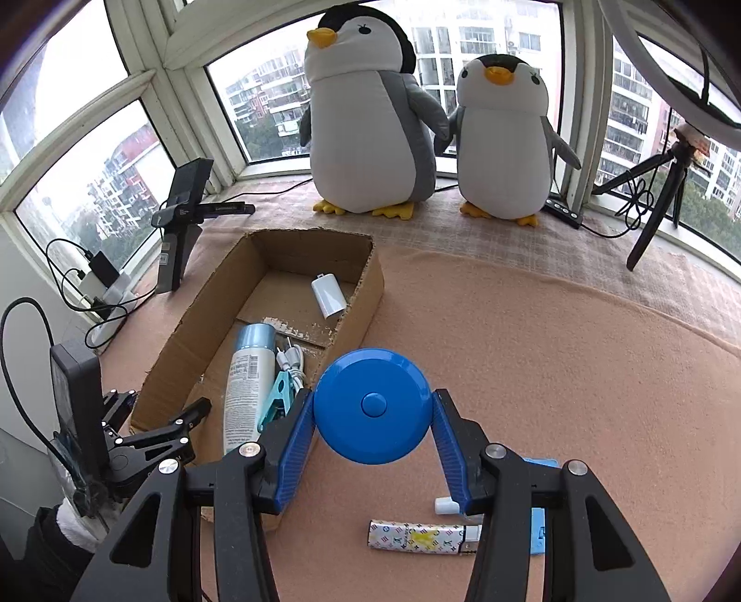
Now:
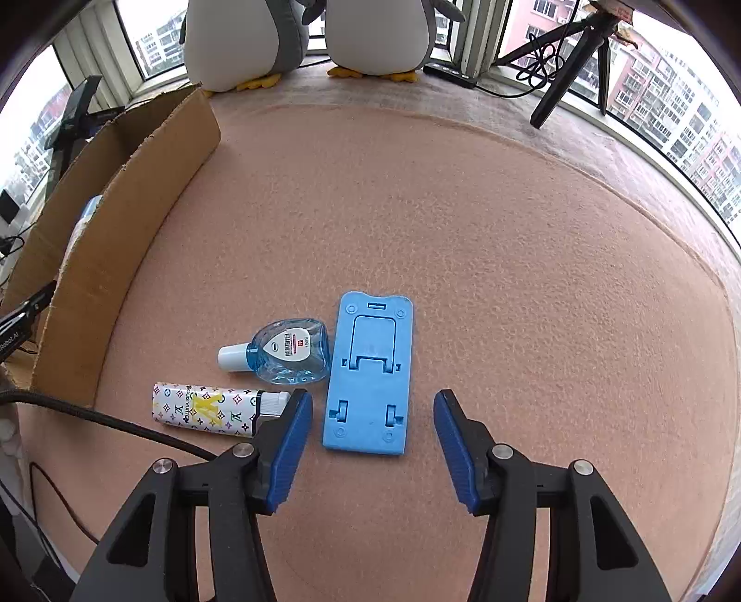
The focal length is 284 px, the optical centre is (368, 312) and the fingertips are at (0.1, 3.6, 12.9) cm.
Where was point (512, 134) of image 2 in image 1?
[616, 286]
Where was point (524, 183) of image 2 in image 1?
[626, 345]
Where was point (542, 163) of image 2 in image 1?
[637, 318]
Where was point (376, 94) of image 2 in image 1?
[511, 246]
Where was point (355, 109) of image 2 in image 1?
[501, 270]
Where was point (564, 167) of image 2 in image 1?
[652, 316]
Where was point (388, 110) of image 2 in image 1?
[526, 272]
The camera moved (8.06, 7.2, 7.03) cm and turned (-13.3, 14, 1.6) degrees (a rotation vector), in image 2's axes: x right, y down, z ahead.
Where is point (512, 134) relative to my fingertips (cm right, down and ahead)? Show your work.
Same point in image 1: (616, 286)
Lens distortion: too large to triangulate
Depth by eye ≈ 19.5 cm
Right of the camera ≈ 13.1 cm
Down from the camera ≈ -16.2 cm
Offset = (right, down, depth) - fingertips = (13.1, -16.2, 19.5) - (0.1, 3.6, 12.9) = (13.0, -19.8, 6.6) cm
Would closing now pinch that exact spot? no
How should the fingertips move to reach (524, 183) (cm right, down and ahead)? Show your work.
Same point in image 1: (626, 345)
Lens distortion: too large to triangulate
Depth by eye ≈ 17.3 cm
Right of the camera ≈ 11.7 cm
Down from the camera ≈ -9.6 cm
Offset = (right, down, depth) - fingertips = (11.7, -9.6, 17.3) - (0.1, 3.6, 12.9) = (11.6, -13.2, 4.4) cm
Would closing now pinch that exact spot? no
